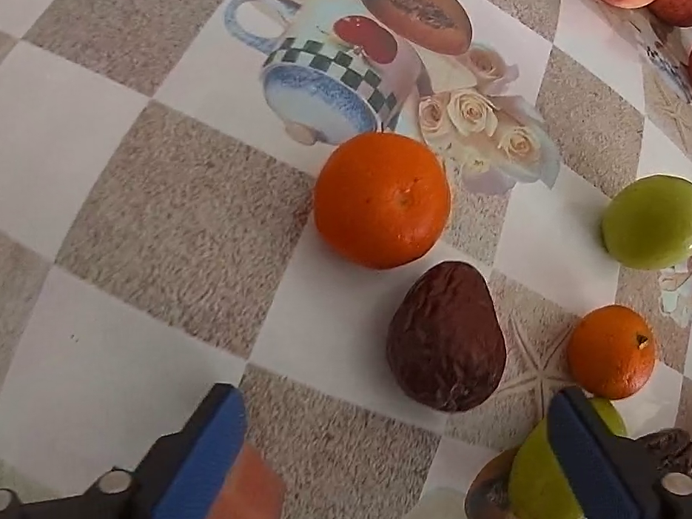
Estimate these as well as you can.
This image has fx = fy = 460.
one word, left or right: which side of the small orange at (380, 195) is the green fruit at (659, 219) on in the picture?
right
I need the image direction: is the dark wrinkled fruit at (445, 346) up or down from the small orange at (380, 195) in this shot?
down
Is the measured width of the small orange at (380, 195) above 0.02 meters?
yes
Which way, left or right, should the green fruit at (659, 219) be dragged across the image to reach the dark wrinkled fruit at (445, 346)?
left
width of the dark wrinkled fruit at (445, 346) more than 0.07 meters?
no
